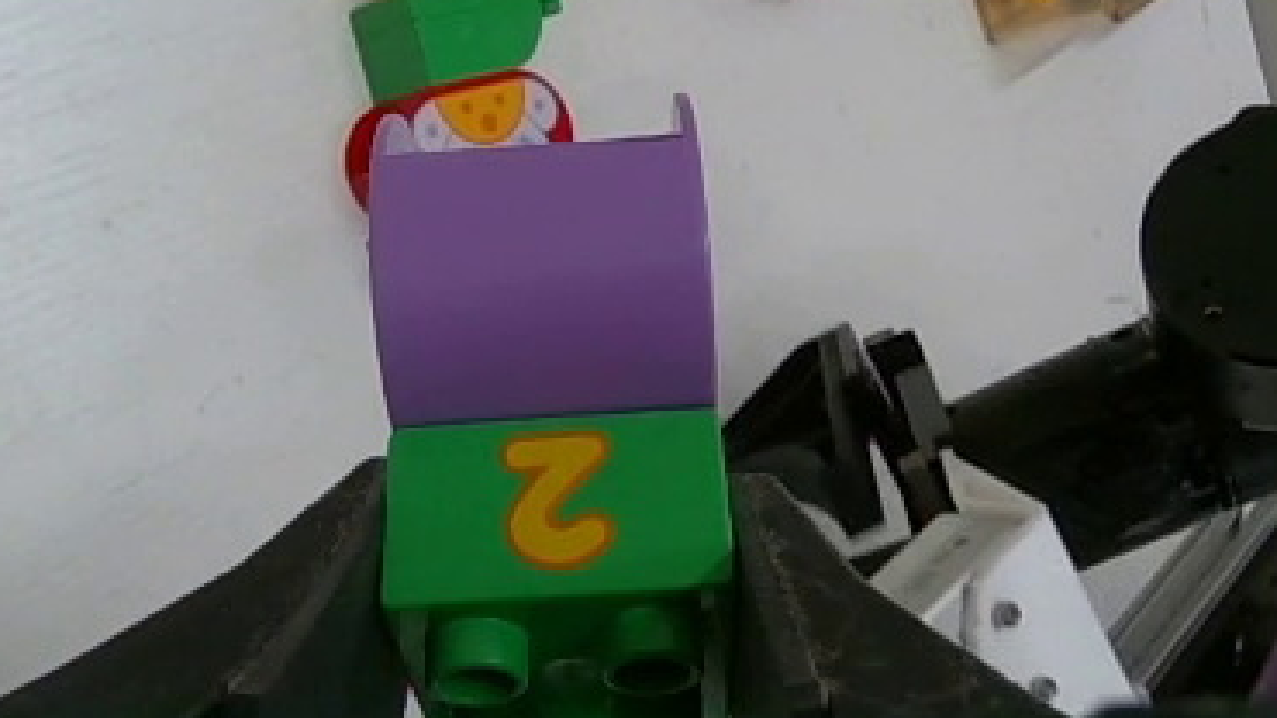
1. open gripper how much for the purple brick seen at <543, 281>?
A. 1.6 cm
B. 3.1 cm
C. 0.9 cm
B
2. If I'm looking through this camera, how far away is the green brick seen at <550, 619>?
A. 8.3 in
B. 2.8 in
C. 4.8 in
C
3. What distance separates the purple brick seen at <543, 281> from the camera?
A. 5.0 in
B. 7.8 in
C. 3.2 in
A
